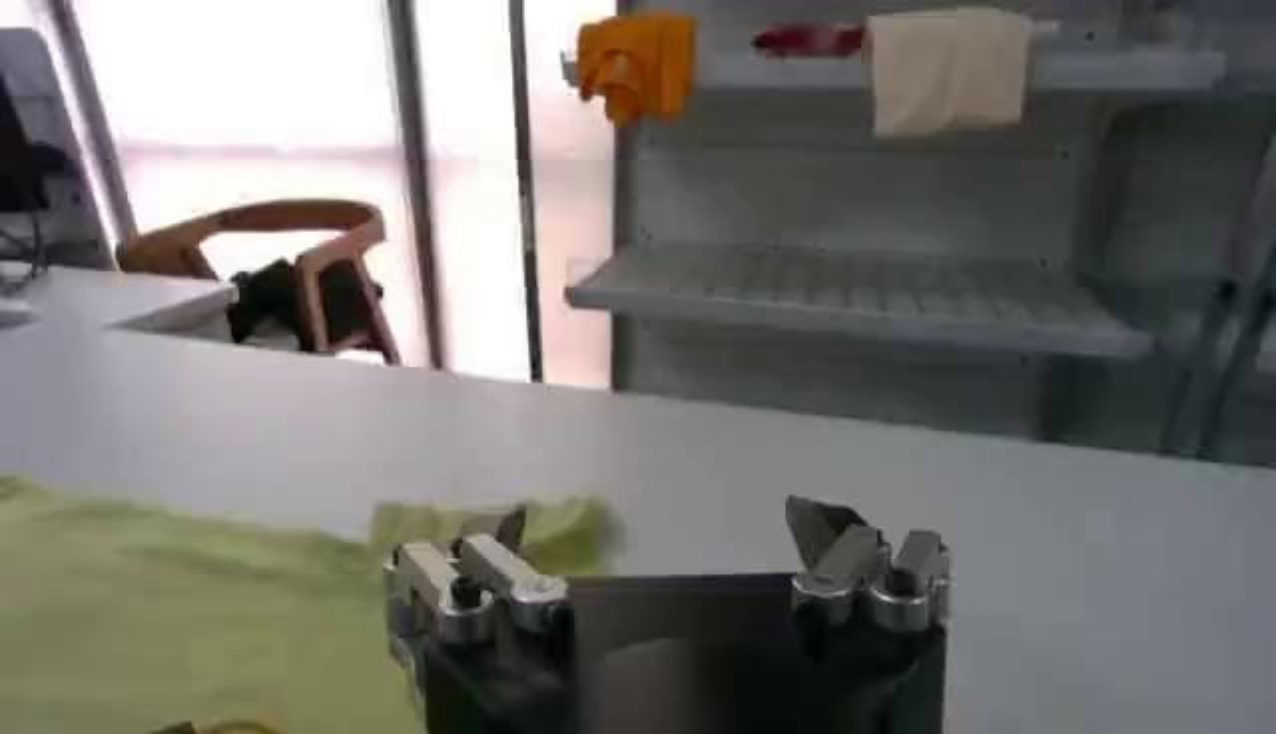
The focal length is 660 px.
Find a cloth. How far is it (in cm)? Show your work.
Pixel: (950, 54)
Edges: (872, 77), (1027, 65)
Apparent size = √((1027 - 872)² + (77 - 65)²) = 155 px
Physical size ≈ 19.5 cm
Depth = focal length · physical size / apparent size = 660 · 19.5 / 155 = 83.0 cm
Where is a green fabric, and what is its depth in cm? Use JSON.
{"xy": [180, 617], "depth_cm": 34.2}
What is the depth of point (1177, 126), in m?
1.02
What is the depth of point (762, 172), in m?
1.34
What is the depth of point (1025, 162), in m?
1.21
